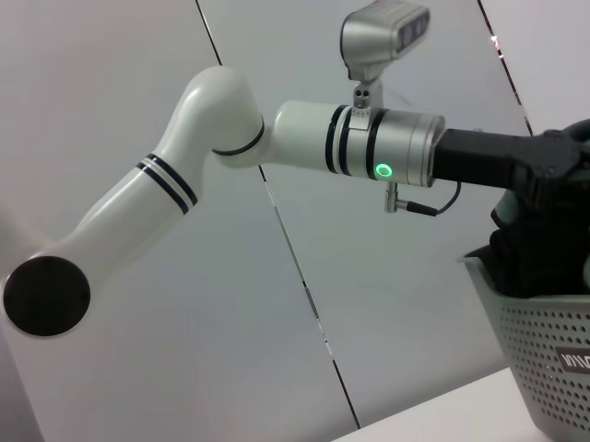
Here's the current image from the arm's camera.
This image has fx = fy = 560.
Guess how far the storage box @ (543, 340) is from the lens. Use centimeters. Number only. 48.5
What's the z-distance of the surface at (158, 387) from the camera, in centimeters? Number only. 74.5
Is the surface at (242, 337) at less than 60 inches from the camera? yes
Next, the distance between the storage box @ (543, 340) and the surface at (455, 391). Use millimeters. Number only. 305
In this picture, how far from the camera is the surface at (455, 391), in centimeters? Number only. 76.1
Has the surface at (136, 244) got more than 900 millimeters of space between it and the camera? no
